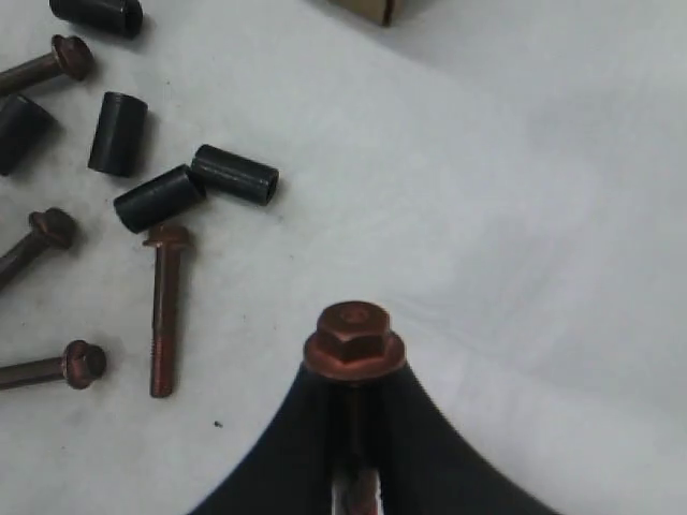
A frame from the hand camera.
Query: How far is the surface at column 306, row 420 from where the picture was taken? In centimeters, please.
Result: 8.9 centimeters
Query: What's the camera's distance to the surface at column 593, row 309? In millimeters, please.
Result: 231 millimeters
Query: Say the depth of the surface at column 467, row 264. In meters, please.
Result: 0.235 meters
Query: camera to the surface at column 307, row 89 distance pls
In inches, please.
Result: 9.6 inches
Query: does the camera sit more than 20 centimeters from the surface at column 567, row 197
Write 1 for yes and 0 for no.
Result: 1
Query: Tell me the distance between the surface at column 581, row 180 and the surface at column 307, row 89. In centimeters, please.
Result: 13.0 centimeters
